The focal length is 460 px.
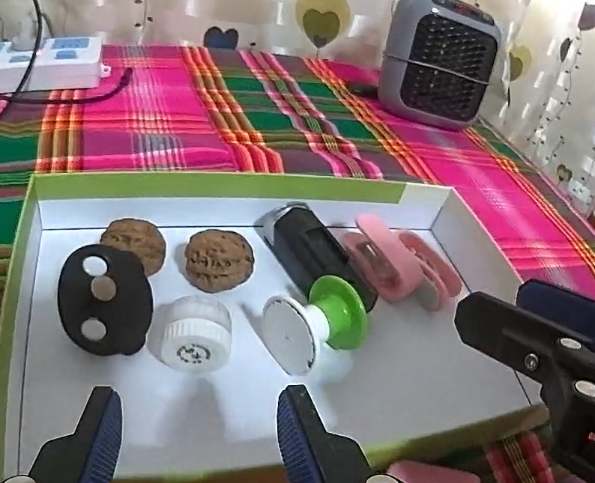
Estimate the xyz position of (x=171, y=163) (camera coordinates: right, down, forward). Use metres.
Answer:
(-0.077, -0.050, 0.280)

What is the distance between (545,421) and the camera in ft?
0.656

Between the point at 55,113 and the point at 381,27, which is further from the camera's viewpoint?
the point at 381,27

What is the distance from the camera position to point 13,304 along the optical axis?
0.143 metres

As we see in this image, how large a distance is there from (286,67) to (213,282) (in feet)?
1.170

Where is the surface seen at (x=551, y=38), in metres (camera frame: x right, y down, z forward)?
(0.424, -0.324, 0.610)

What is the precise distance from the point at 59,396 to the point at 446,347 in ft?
0.599

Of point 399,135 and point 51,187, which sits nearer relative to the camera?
point 51,187

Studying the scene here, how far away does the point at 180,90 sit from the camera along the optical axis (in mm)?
377

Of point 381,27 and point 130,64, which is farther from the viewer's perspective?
point 381,27

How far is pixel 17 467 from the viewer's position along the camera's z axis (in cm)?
11.8

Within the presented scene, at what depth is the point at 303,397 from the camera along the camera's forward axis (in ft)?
0.362

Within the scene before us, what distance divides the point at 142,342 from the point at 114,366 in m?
0.015

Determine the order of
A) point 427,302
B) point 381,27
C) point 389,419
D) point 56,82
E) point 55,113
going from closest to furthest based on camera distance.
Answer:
point 389,419, point 427,302, point 55,113, point 56,82, point 381,27

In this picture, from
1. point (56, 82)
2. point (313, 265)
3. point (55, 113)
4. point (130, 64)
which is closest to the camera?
point (313, 265)

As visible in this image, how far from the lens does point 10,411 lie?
0.398 ft

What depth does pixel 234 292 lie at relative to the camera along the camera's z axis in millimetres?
213

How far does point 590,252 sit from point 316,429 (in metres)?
0.380

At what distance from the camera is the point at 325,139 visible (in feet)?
1.170

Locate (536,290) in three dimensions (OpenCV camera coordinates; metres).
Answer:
(0.101, 0.018, 0.174)

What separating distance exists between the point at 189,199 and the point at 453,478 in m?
0.174

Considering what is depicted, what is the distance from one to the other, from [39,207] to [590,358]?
0.756 ft

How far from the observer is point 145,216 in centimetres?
22.3
